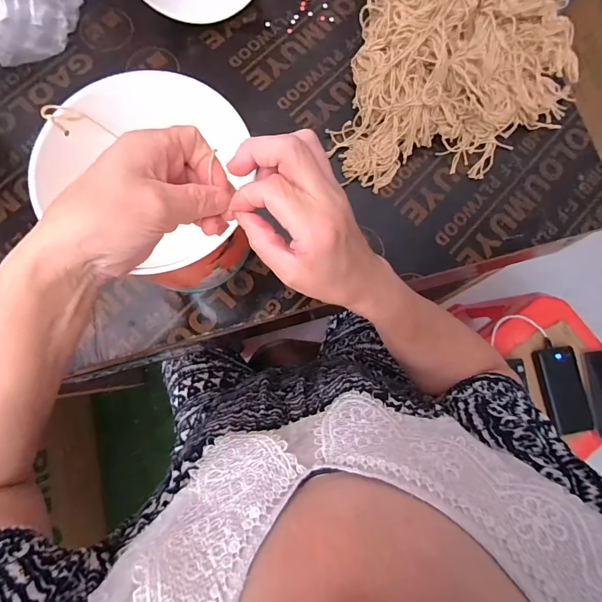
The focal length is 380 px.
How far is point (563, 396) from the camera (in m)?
0.698
